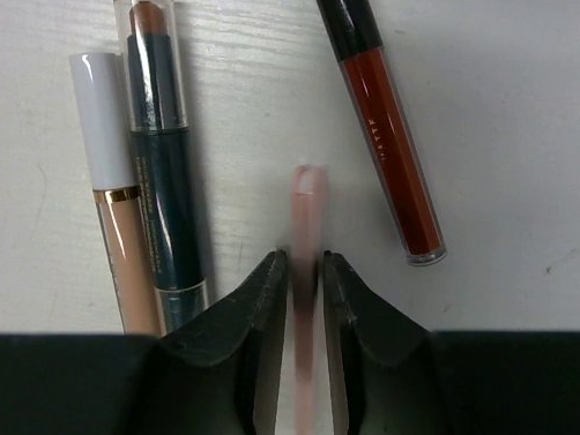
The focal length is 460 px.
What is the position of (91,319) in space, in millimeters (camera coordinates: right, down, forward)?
(-68, 35, 160)

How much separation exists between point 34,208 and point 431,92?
0.131 meters

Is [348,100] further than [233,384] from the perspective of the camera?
Yes

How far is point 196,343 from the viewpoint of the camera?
0.251ft

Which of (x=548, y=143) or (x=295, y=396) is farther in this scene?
(x=295, y=396)

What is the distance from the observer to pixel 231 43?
0.131 metres

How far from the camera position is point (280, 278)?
122 mm

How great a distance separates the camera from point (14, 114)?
0.141 metres

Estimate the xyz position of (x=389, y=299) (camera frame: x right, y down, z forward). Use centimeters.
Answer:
(3.3, 2.7, 15.1)

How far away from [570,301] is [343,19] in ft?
0.381

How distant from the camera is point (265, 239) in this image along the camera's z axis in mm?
148

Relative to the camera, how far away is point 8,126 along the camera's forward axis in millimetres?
142

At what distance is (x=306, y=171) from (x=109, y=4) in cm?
7.5

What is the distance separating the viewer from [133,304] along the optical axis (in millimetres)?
147

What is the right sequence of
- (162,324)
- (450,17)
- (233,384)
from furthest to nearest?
1. (162,324)
2. (450,17)
3. (233,384)

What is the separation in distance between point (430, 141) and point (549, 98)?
37 mm

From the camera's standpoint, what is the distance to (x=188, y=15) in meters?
0.130

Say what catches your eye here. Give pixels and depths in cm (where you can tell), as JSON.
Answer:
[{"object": "clear cap", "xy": [155, 74]}, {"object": "thin pink stick", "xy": [307, 202], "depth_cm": 14.2}, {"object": "white-capped beige tube", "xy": [117, 214], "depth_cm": 13.9}]
